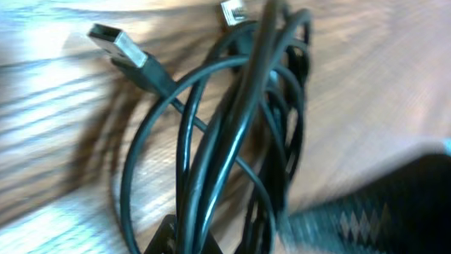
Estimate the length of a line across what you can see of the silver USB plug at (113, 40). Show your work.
True span ≈ 1.9 cm
Endpoints: (94, 24), (141, 65)
Apparent span = sqrt((141 - 94)^2 + (65 - 24)^2) = 62 px
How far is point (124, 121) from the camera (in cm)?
10.8
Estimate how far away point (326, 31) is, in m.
0.196
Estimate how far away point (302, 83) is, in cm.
16.3
